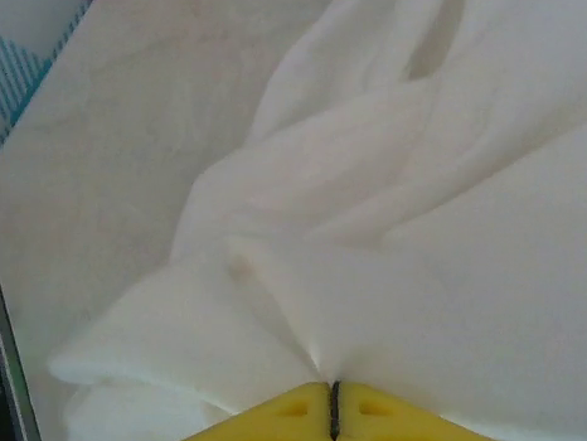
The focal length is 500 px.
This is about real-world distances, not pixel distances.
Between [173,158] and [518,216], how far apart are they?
26.5cm

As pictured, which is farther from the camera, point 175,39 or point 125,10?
point 125,10

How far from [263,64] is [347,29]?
9.2 cm

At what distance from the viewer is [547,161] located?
0.495ft

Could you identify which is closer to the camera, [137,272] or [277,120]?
[277,120]

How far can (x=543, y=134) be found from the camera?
0.164m

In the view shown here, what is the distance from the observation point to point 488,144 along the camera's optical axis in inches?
6.62

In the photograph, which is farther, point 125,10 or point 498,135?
point 125,10

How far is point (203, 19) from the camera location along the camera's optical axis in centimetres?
39.0

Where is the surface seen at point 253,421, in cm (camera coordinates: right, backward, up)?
(-0.6, -7.6, -3.1)

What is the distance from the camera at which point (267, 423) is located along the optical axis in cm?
7.5

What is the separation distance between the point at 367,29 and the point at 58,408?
323 millimetres

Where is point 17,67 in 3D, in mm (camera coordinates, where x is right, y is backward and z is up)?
(-316, -586, 175)

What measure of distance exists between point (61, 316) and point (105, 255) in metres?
0.063

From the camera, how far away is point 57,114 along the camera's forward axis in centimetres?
50.3

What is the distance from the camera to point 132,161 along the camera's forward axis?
38.9 centimetres

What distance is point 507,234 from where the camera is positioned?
0.148 metres
